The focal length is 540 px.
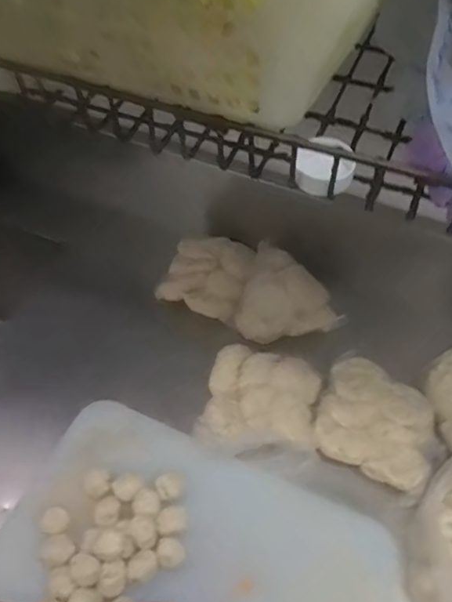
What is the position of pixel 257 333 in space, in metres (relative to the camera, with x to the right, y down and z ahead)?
(0.042, 0.043, 0.721)

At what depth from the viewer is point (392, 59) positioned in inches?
16.53

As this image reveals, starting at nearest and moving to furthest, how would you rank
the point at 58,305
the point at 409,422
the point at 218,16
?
1. the point at 218,16
2. the point at 409,422
3. the point at 58,305

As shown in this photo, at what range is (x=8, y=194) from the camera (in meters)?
1.195

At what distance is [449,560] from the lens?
54.1 cm

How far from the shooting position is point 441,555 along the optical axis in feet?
1.793

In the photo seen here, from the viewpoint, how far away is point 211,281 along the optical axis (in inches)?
30.84

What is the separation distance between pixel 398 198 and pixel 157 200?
0.874 meters

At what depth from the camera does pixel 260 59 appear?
27.1 centimetres

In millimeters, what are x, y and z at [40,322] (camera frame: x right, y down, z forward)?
(-250, 29, 733)

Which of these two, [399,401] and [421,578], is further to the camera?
[399,401]

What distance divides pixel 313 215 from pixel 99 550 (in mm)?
537

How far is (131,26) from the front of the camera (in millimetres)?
277

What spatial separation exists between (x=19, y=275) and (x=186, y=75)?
1.298m

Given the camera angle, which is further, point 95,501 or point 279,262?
point 279,262

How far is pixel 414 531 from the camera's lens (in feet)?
1.924

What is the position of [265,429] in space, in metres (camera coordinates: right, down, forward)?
(0.047, 0.151, 0.644)

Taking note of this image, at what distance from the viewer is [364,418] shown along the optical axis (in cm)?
64.7

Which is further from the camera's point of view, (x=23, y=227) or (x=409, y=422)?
(x=23, y=227)

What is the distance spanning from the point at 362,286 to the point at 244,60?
23.83 inches

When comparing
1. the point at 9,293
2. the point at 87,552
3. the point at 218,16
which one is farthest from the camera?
the point at 9,293

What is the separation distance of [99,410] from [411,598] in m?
0.400

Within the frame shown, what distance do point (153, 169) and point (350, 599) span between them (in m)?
0.983
